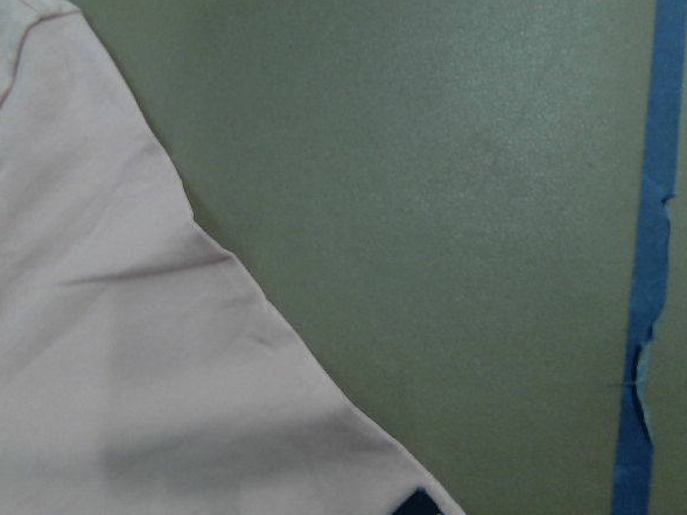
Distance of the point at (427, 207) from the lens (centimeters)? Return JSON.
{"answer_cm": 16.8}
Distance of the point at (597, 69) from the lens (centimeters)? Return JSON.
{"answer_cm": 17.2}
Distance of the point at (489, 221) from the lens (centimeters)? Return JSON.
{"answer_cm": 16.6}
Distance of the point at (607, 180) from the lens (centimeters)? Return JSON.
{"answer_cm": 16.6}
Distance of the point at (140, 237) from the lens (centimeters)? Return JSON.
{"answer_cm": 17.3}
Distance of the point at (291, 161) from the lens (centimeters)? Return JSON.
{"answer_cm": 17.4}
